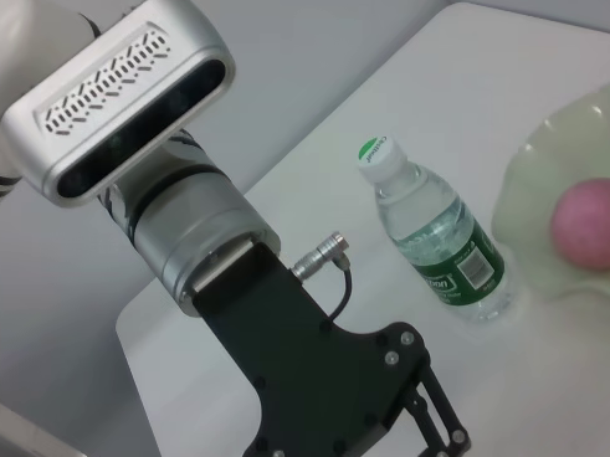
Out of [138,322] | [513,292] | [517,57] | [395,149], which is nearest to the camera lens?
[395,149]

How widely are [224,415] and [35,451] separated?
1.377 metres

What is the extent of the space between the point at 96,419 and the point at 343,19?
0.617 metres

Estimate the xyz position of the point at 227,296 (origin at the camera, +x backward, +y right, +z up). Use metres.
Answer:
(-0.363, -0.037, -0.033)

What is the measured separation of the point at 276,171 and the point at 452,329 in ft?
1.299

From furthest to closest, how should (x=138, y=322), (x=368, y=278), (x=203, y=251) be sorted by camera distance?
(x=138, y=322) → (x=368, y=278) → (x=203, y=251)

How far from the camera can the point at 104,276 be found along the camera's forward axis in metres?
0.936

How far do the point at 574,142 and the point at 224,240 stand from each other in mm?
367

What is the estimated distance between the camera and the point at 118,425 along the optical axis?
3.387ft

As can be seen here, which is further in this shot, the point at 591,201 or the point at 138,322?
the point at 138,322

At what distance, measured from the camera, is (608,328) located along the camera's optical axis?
534mm

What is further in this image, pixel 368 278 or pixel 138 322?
pixel 138 322

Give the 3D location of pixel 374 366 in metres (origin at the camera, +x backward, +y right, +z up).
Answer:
(-0.334, 0.031, -0.061)

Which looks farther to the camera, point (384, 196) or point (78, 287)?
point (78, 287)

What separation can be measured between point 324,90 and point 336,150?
0.109 metres

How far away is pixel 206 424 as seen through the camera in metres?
0.713

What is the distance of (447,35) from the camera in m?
0.915

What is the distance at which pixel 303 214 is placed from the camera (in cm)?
84.8

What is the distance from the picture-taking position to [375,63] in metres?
0.976

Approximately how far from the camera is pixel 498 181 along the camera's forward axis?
0.696m

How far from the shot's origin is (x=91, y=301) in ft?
3.089

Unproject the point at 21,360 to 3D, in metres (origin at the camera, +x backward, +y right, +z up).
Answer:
(-0.936, -0.352, -0.164)

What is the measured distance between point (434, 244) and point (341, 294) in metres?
0.192
